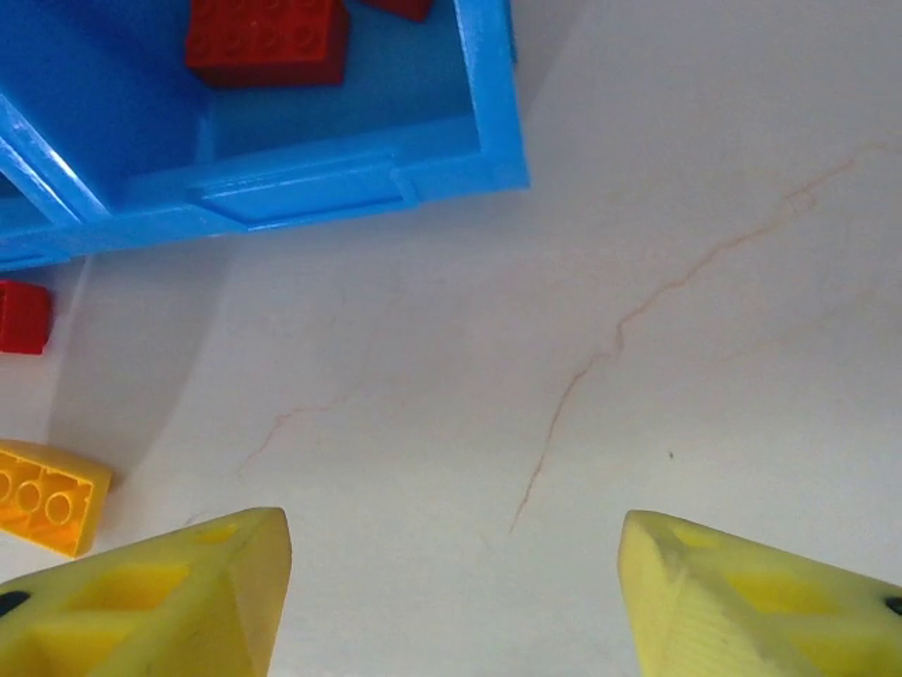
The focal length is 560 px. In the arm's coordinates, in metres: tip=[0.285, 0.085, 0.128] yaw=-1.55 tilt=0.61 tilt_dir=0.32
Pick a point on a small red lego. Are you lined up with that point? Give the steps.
Small red lego: at (21, 318)
Where the gripper would land, going straight down: (517, 464)
Error right in the image ≈ -0.218 m
Error up in the image ≈ 0.059 m
Image right, in the arm's axes = (cos(yaw), sin(yaw)) = (cos(-1.55), sin(-1.55)) = (0.021, -1.000)
Image up, in the arm's axes = (-sin(yaw), cos(yaw)) = (1.000, 0.021)
Move = error right · image right + error up · image up = -0.218 · (0.021, -1.000) + 0.059 · (1.000, 0.021) = (0.054, 0.219) m
Target = tip + move = (0.285, 0.085) + (0.054, 0.219) = (0.339, 0.304) m
Length of the move = √(0.054² + 0.219²) = 0.226 m
Lined up (within 0.02 m)? 0.226 ≥ 0.02, so no
